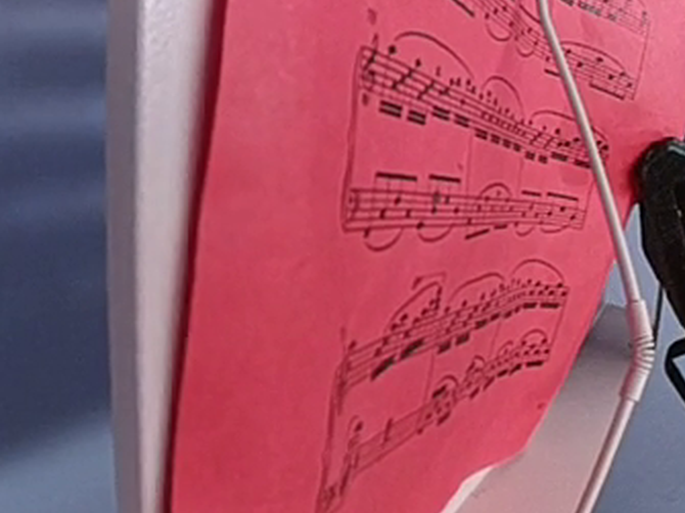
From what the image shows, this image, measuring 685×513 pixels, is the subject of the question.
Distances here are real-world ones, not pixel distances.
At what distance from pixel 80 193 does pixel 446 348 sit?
15.97 inches

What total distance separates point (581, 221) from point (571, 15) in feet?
0.23

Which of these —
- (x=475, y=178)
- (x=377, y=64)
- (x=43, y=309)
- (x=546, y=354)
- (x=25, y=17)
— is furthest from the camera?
(x=43, y=309)

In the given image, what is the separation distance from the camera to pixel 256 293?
85 mm

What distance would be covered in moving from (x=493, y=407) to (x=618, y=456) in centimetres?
76.9

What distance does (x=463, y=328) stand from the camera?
170mm

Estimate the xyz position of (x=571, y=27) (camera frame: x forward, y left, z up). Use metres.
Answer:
(0.182, -0.065, 0.063)

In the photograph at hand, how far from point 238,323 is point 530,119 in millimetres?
121

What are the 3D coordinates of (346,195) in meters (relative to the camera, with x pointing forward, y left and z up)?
(0.103, -0.001, 0.009)

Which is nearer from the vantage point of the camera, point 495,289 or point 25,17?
point 495,289

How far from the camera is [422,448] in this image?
169 mm

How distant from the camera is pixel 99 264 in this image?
532 mm

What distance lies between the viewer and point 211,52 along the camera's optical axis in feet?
0.24

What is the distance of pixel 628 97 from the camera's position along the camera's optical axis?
0.20 m

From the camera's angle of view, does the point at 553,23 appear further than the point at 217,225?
Yes

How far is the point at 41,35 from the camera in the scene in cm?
43.4

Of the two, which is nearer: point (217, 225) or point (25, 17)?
point (217, 225)

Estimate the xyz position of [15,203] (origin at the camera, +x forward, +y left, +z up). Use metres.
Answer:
(0.457, 0.229, 0.040)

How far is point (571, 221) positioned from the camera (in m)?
0.22

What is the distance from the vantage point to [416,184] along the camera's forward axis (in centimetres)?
12.5

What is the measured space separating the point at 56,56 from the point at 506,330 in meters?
0.38

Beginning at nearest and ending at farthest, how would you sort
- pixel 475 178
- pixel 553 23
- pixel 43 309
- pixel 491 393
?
pixel 475 178 → pixel 553 23 → pixel 491 393 → pixel 43 309

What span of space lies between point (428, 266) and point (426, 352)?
23mm
